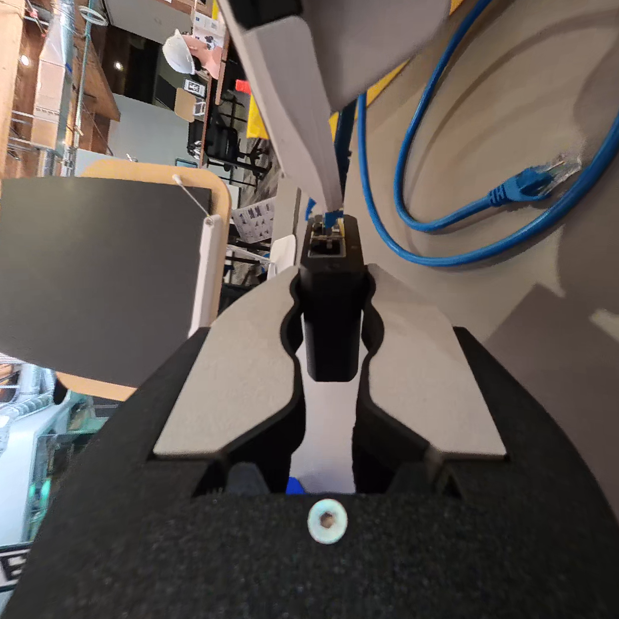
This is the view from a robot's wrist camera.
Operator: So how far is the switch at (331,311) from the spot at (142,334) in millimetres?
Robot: 433 mm
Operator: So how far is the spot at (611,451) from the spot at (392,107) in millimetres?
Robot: 286 mm
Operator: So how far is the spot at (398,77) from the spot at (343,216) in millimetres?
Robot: 225 mm
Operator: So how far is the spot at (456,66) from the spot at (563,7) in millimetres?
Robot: 71 mm
